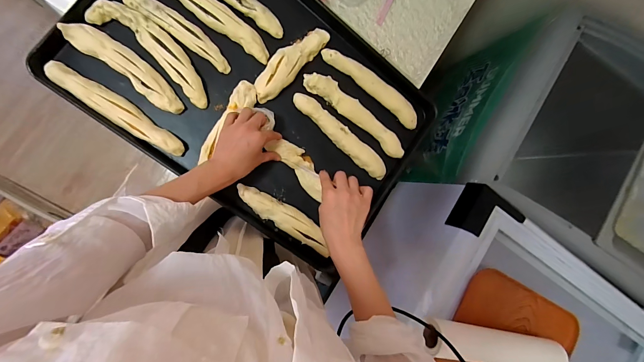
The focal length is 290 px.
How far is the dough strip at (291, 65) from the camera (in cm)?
53.1
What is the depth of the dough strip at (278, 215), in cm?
53.0
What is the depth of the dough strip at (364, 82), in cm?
57.2
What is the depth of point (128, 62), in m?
0.465
